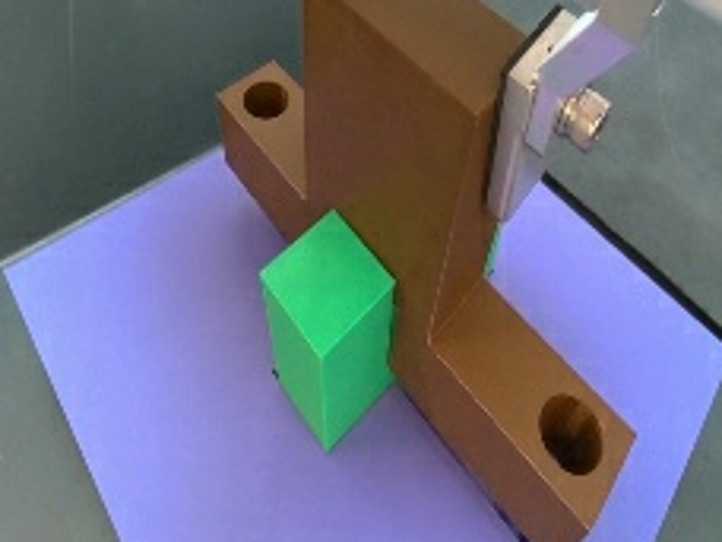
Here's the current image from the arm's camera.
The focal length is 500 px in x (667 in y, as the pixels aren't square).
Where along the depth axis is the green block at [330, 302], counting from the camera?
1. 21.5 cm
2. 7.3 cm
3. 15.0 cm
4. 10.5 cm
3

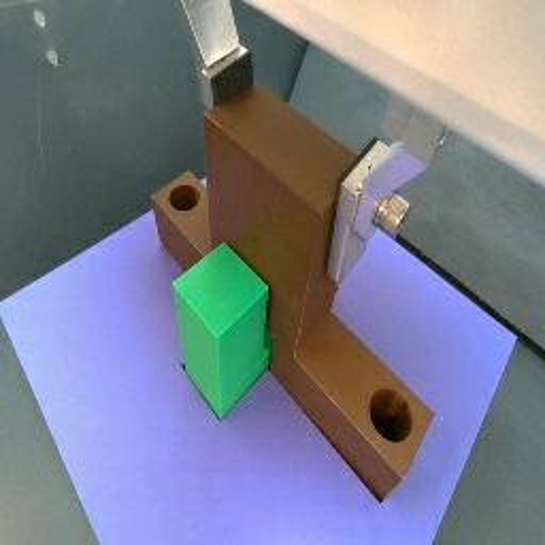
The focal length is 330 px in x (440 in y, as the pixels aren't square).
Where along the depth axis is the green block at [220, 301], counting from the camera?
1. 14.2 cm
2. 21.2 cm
1

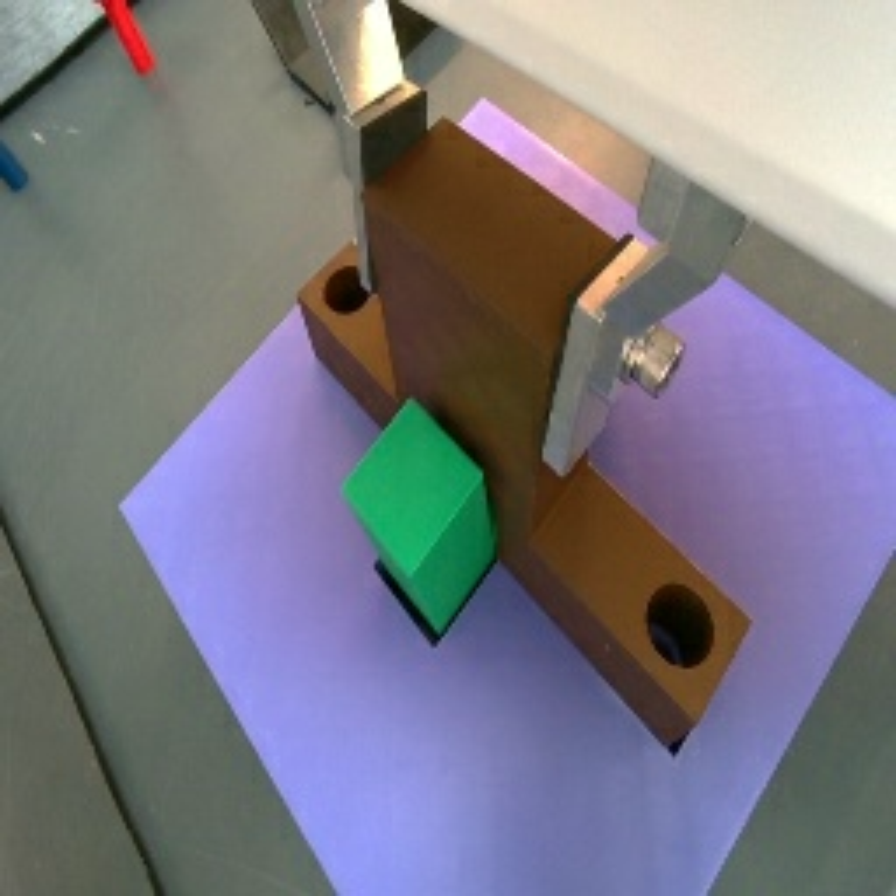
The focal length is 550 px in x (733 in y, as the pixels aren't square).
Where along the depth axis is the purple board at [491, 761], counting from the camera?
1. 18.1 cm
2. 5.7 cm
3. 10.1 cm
1

